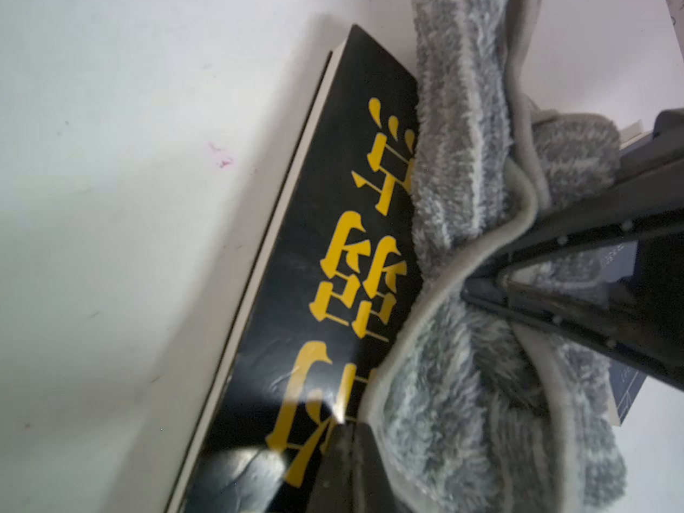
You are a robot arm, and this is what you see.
[INFO] foreground pick, the point at x=375, y=30 vs the point at x=205, y=205: point at x=205, y=205
[INFO] farther from lens, the book cover at x=345, y=96 or the point at x=641, y=7: point at x=641, y=7
[INFO] the cloth at x=459, y=410 or the point at x=107, y=245 nearer camera: point at x=107, y=245
